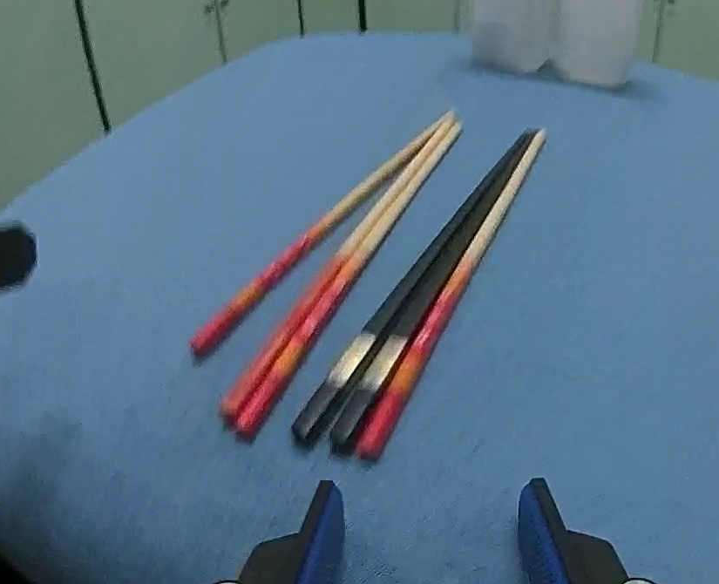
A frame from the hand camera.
point column 111, row 92 / the white two-compartment holder at column 554, row 10 distance: 1.42 m.
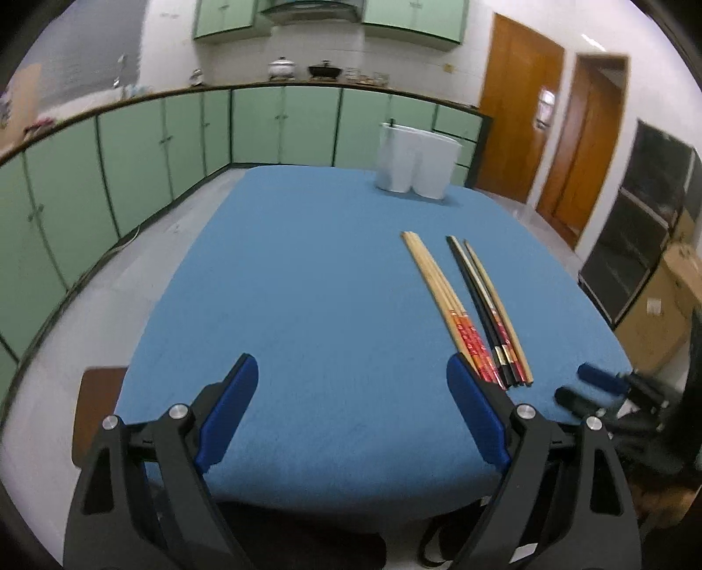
the white two-compartment holder at column 417, row 162 / the blue tablecloth at column 308, row 285 distance: 0.34 m.
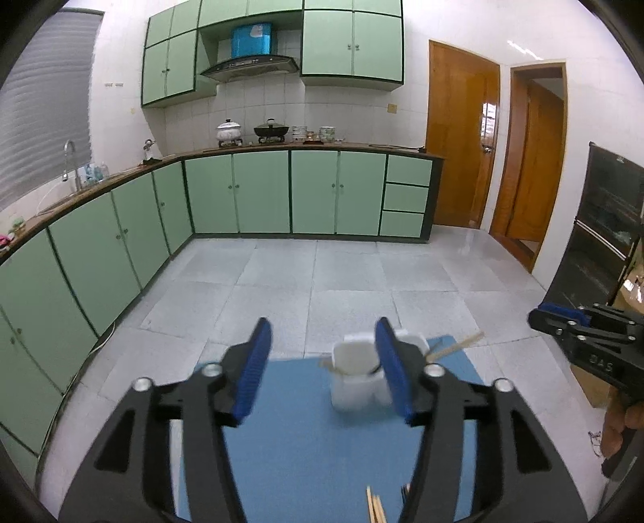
point column 470, row 262 / the blue mat at column 298, row 443 distance: 2.04 m.
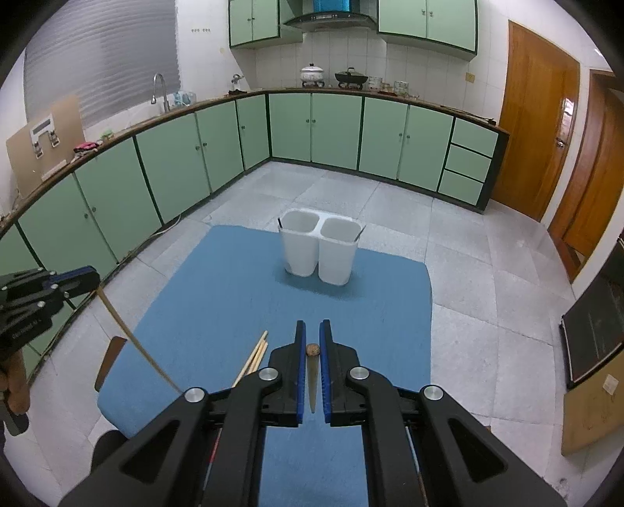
the two-compartment white holder at column 318, row 252 / point column 319, row 469 distance: 0.38 m.
